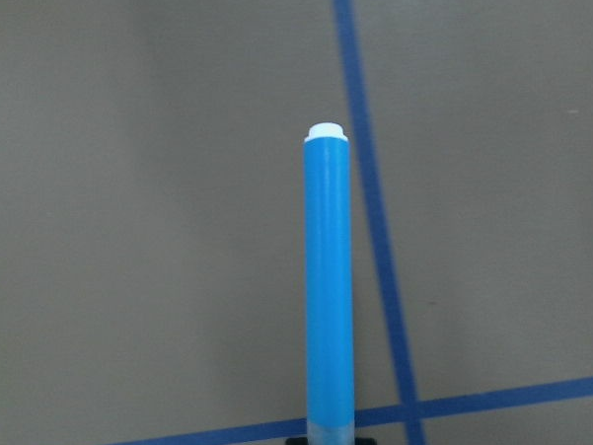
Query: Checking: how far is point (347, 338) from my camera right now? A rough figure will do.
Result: 0.14 meters
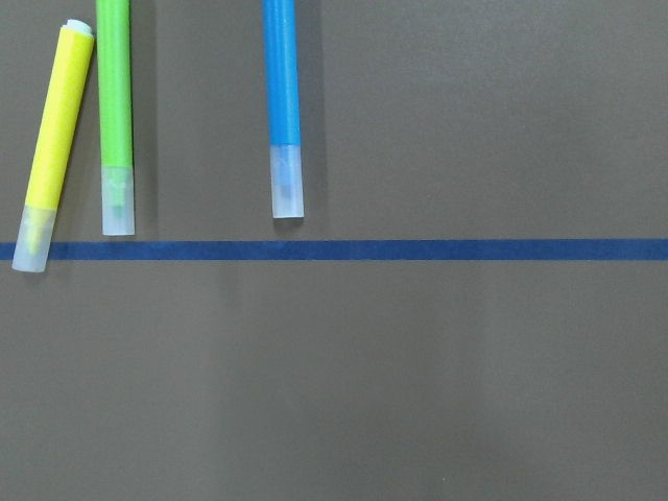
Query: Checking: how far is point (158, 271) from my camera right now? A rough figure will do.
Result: 0.26 meters
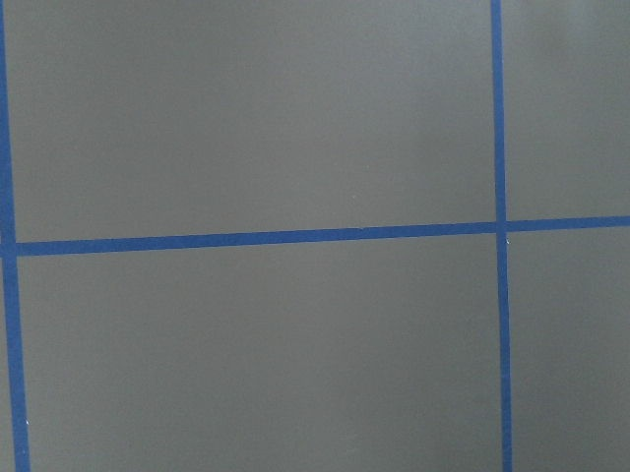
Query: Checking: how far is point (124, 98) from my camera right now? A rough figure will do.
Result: 0.35 meters
